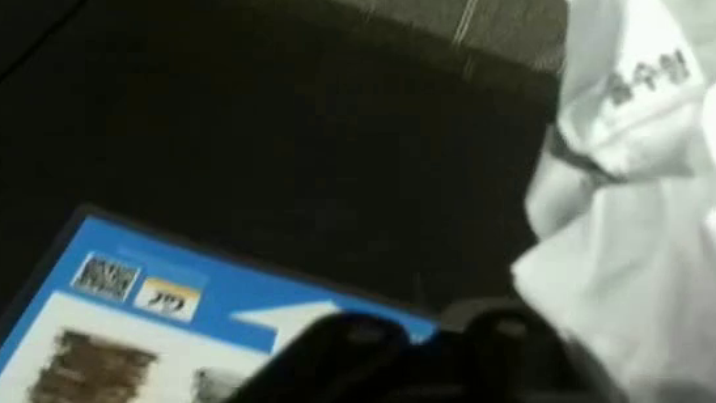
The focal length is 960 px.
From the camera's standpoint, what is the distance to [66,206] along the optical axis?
1.771 ft

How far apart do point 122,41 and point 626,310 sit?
25.24 inches

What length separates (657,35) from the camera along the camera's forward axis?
11.9 cm

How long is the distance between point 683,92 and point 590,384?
1.50 inches

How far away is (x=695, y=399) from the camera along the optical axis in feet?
0.360

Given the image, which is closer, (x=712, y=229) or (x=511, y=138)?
(x=712, y=229)

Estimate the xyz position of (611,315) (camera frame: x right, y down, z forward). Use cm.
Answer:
(3.2, 1.4, 11.8)

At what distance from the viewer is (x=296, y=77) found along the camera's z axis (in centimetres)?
73.9

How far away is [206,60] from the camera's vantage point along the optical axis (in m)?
0.721

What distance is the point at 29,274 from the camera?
489 millimetres

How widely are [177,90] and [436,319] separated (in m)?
0.256

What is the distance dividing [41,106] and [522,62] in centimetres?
47.4

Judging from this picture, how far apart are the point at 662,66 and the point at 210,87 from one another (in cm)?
59.3

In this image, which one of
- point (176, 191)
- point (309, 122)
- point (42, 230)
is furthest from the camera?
point (309, 122)

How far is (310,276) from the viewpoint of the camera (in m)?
0.549

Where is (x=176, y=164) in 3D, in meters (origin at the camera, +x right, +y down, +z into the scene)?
(-0.112, -0.024, 0.603)

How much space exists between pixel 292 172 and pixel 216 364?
0.615 feet

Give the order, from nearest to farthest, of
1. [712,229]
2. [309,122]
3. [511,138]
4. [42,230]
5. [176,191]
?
[712,229], [42,230], [176,191], [309,122], [511,138]

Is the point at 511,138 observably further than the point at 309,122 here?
Yes

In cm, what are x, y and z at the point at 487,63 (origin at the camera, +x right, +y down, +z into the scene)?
(12.3, -13.2, 90.1)

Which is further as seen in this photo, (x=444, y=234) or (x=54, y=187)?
(x=444, y=234)

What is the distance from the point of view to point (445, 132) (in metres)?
0.736

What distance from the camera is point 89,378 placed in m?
0.447
